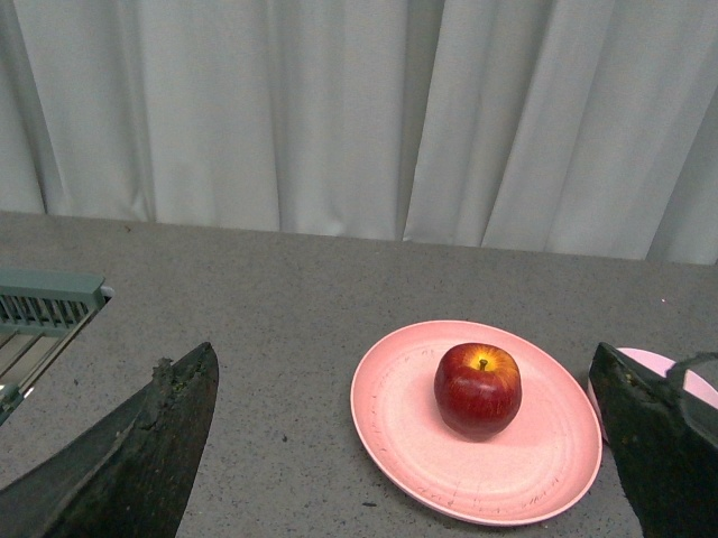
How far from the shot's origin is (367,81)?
0.598m

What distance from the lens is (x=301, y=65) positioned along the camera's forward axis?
60.2cm

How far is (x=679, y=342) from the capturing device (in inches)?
21.92

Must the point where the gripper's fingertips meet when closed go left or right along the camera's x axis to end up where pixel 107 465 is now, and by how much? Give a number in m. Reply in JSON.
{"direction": "left", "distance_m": 0.047}

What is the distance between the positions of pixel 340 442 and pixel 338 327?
0.161m

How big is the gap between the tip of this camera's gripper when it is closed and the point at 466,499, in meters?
0.318

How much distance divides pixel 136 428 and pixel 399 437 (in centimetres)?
36.6

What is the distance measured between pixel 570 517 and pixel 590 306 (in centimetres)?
32.7

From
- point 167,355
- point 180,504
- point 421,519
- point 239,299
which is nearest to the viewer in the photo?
point 180,504

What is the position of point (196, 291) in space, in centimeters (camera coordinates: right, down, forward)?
(-21.4, 2.1, 59.3)

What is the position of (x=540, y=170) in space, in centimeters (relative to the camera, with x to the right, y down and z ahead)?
(26.3, -15.2, 64.4)

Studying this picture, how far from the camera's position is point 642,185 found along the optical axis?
653mm

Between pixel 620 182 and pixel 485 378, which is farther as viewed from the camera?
pixel 620 182

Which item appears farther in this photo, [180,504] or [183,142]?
[183,142]

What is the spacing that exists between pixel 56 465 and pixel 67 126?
754mm

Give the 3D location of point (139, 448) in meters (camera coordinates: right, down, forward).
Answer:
(-0.034, 0.027, 0.069)

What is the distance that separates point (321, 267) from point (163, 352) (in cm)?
24.7

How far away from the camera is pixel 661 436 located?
0.078 metres

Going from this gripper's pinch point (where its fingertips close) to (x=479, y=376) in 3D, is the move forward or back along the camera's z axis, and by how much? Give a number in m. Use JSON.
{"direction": "forward", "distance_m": 0.279}

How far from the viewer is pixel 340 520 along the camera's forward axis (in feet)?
1.144

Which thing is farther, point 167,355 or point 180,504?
point 167,355

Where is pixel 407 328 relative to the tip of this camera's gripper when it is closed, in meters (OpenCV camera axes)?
(0.045, 0.040, 0.395)

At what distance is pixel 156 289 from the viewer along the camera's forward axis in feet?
1.953

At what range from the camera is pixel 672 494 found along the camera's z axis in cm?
7.6

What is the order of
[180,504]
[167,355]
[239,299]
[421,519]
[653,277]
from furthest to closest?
[653,277] → [239,299] → [167,355] → [421,519] → [180,504]

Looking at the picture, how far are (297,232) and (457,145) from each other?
29.0cm

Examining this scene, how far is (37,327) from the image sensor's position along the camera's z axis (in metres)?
0.611
